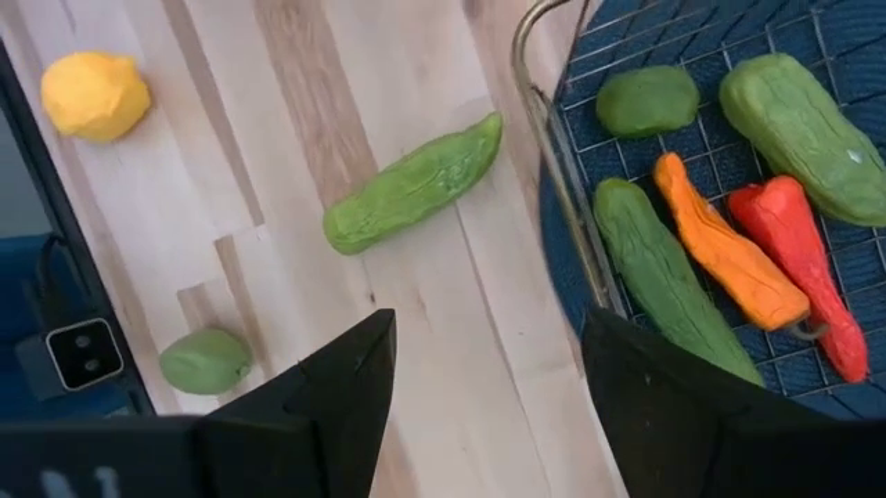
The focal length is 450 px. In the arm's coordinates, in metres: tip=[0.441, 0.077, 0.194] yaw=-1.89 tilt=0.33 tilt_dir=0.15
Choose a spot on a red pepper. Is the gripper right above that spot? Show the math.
Red pepper: pixel (803, 270)
Where the gripper would land: (510, 259)
Error right in the image ≈ 0.169 m
Error up in the image ≈ -0.001 m
Image right, in the arm's axes = (cos(yaw), sin(yaw)) = (cos(-1.89), sin(-1.89)) = (-0.314, -0.949)
Image up, in the arm's axes = (-sin(yaw), cos(yaw)) = (0.949, -0.314)
Move = error right × image right + error up × image up = 0.169 × (-0.314, -0.949) + (-0.001) × (0.949, -0.314) = (-0.054, -0.160) m
New position = tip + move = (0.441, 0.077) + (-0.054, -0.160) = (0.387, -0.083) m
Length of the move = √((-0.054)² + (-0.160)²) = 0.169 m
Lined up (within 0.02 m)? 0.169 ≥ 0.02, so no
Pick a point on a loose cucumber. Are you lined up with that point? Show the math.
Loose cucumber: pixel (413, 181)
Where the gripper would land: (510, 259)
Error right in the image ≈ -0.057 m
Error up in the image ≈ 0.049 m
Image right, in the arm's axes = (cos(yaw), sin(yaw)) = (cos(-1.89), sin(-1.89)) = (-0.314, -0.949)
Image up, in the arm's axes = (-sin(yaw), cos(yaw)) = (0.949, -0.314)
Move = error right × image right + error up × image up = -0.057 × (-0.314, -0.949) + 0.049 × (0.949, -0.314) = (0.064, 0.039) m
New position = tip + move = (0.441, 0.077) + (0.064, 0.039) = (0.505, 0.116) m
Length of the move = √(0.064² + 0.039²) = 0.075 m
Lined up (within 0.02 m)? 0.075 ≥ 0.02, so no
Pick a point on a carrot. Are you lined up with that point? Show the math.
Carrot: pixel (727, 259)
Where the gripper would land: (510, 259)
Error right in the image ≈ 0.126 m
Error up in the image ≈ 0.005 m
Image right, in the arm's axes = (cos(yaw), sin(yaw)) = (cos(-1.89), sin(-1.89)) = (-0.314, -0.949)
Image up, in the arm's axes = (-sin(yaw), cos(yaw)) = (0.949, -0.314)
Move = error right × image right + error up × image up = 0.126 × (-0.314, -0.949) + 0.005 × (0.949, -0.314) = (-0.035, -0.121) m
New position = tip + move = (0.441, 0.077) + (-0.035, -0.121) = (0.406, -0.044) m
Length of the move = √((-0.035)² + (-0.121)²) = 0.126 m
Lined up (within 0.02 m)? 0.126 ≥ 0.02, so no
